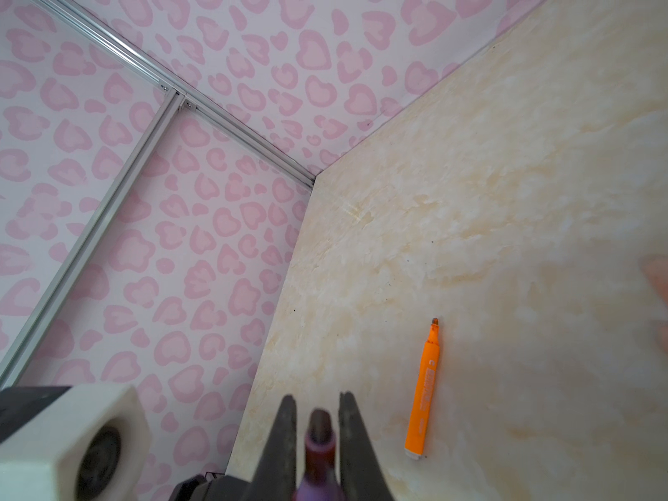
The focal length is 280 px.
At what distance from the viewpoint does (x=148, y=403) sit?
542 millimetres

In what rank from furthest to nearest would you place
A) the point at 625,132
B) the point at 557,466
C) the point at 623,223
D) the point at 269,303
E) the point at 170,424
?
1. the point at 269,303
2. the point at 170,424
3. the point at 625,132
4. the point at 623,223
5. the point at 557,466

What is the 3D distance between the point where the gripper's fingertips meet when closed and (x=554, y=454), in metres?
0.203

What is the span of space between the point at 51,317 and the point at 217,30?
586 millimetres

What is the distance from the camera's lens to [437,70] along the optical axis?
517 millimetres

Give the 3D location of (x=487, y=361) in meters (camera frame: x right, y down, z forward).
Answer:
(0.132, 0.091, 0.255)

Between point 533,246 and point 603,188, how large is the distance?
62 millimetres

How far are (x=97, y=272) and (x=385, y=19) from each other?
0.684m

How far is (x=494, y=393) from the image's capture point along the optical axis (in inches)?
9.49

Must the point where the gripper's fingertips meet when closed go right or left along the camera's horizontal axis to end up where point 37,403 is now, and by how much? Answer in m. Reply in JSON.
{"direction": "left", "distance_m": 0.083}

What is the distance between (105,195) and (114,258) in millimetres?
120

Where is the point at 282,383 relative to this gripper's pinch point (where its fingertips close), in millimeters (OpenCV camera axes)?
(-86, 171, 401)

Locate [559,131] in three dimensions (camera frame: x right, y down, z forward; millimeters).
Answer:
(219, -109, 294)

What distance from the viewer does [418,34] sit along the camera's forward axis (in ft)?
1.563

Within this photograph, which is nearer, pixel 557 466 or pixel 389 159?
pixel 557 466

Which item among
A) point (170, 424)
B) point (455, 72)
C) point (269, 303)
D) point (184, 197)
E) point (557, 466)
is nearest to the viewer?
point (557, 466)

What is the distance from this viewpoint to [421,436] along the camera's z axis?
263 millimetres

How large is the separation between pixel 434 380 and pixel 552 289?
0.415ft

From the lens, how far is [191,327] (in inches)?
24.16

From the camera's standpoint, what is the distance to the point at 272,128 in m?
0.731

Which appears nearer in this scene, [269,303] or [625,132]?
[625,132]

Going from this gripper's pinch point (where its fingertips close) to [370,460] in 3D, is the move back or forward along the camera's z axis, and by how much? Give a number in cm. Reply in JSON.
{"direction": "back", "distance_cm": 2.7}

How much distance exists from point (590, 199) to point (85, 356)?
76.2cm

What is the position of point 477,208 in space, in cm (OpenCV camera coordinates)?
(16.0, -4.5, 33.0)

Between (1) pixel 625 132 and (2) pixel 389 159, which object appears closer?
(1) pixel 625 132

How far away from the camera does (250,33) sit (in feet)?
1.753

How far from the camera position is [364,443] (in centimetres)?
7.2
